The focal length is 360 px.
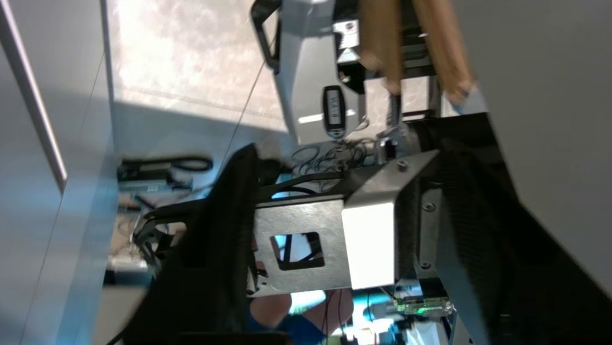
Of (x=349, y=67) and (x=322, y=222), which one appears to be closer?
(x=322, y=222)

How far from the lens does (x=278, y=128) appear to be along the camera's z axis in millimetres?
1188

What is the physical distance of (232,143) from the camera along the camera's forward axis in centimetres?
125.6

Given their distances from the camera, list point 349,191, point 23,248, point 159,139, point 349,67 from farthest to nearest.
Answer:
point 159,139, point 349,67, point 23,248, point 349,191

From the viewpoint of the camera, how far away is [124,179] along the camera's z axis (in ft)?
4.334

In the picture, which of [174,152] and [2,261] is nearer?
[2,261]

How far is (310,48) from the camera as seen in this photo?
61.4 centimetres

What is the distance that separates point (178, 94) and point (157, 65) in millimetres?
115

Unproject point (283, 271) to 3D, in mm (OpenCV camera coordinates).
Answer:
(-26, 112, 413)

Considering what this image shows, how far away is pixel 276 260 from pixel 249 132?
84.1 centimetres

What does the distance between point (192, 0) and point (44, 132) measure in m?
0.455

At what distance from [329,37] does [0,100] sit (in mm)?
438

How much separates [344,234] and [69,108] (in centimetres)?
53.3

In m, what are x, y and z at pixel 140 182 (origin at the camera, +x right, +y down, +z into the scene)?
(-0.605, 0.036, 1.339)

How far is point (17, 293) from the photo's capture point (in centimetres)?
49.0

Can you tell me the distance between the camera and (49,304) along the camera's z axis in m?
0.654

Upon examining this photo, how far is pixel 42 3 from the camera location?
460 millimetres

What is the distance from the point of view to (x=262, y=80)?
1009 mm

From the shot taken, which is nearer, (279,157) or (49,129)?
(49,129)

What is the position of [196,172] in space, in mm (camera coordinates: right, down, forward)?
(-415, 1, 1380)

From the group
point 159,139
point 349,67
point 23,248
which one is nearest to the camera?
point 23,248

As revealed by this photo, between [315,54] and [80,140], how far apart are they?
482mm

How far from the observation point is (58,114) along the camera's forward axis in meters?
0.563
